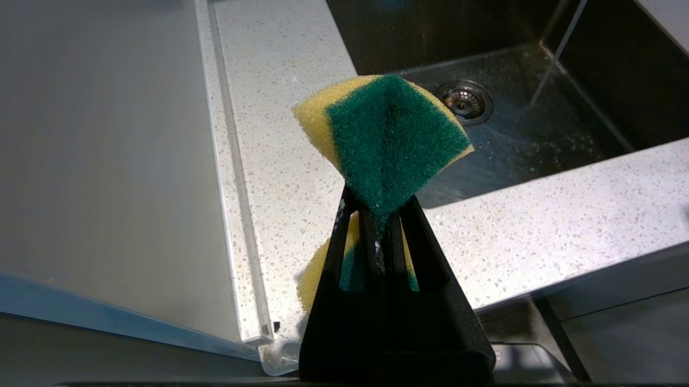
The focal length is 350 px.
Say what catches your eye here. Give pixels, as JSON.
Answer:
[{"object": "yellow-and-green sponge", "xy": [388, 144]}]

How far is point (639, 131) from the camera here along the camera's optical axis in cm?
61.1

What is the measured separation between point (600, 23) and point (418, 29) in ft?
1.100

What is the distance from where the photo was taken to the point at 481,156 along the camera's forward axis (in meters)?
0.640

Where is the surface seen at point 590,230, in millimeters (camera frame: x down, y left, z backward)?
(30, -231, -327)

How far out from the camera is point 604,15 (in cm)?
63.1

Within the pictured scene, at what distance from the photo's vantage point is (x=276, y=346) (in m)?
0.279

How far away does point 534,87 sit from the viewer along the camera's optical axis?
71.7cm

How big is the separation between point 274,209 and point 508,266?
0.218 meters

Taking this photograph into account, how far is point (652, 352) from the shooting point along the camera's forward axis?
2.403 ft

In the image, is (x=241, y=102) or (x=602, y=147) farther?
(x=602, y=147)

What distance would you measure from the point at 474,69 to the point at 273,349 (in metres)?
0.692

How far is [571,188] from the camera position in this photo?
34.6cm

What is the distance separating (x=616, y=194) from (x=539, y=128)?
365 mm

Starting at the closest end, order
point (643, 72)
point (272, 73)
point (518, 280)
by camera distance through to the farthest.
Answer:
point (518, 280) < point (272, 73) < point (643, 72)

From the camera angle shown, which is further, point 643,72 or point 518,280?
point 643,72

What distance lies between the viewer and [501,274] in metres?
0.305

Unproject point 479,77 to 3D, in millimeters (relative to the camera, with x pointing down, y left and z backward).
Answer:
(-255, -281, -731)
